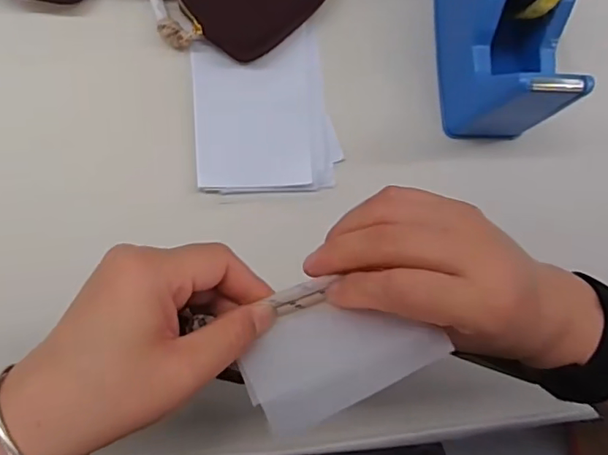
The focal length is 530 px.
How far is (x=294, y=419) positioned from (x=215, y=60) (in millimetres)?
282

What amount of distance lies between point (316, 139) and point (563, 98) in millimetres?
173

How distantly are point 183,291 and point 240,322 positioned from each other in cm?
3.0

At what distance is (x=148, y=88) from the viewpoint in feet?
1.409

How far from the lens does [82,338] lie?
19.9cm

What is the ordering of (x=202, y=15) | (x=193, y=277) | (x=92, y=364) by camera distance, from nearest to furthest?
(x=92, y=364)
(x=193, y=277)
(x=202, y=15)

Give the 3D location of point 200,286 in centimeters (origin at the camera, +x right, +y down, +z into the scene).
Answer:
(-4.5, 2.6, 22.8)

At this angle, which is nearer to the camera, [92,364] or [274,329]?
[92,364]

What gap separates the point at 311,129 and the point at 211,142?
0.260 feet

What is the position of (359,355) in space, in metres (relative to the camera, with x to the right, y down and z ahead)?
(0.024, 0.057, 0.239)

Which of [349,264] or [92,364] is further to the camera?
[349,264]

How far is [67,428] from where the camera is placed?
197mm

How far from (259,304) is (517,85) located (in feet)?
0.787

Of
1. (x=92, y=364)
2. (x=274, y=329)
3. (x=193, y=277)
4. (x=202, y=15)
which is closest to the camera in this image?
(x=92, y=364)

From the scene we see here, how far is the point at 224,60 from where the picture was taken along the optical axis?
40.6 cm

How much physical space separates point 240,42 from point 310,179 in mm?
115

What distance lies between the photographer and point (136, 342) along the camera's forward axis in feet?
0.663

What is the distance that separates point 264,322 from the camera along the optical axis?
249 millimetres

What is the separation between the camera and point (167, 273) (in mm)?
216

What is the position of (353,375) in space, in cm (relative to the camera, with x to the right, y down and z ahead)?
(2.1, 6.5, 23.5)

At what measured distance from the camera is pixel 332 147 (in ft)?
1.393

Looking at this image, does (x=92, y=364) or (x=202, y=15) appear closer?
(x=92, y=364)

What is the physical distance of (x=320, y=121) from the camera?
0.422m
